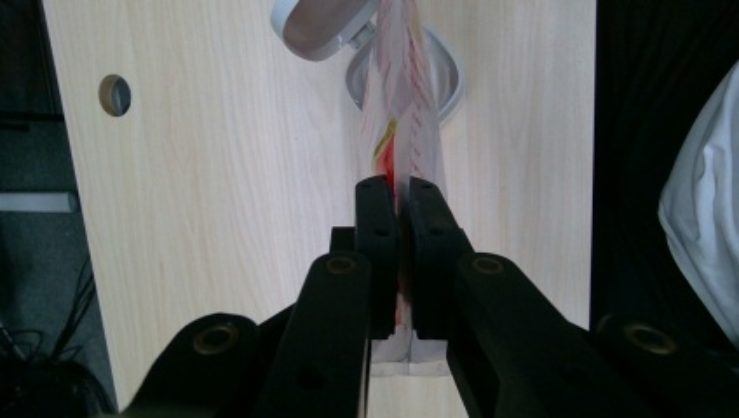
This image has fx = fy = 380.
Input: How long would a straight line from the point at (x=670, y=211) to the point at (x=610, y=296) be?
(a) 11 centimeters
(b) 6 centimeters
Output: (a) 11 centimeters
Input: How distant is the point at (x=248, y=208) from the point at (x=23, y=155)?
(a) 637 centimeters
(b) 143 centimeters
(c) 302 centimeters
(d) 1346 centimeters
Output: (b) 143 centimeters
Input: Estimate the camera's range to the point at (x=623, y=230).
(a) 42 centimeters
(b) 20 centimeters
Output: (a) 42 centimeters
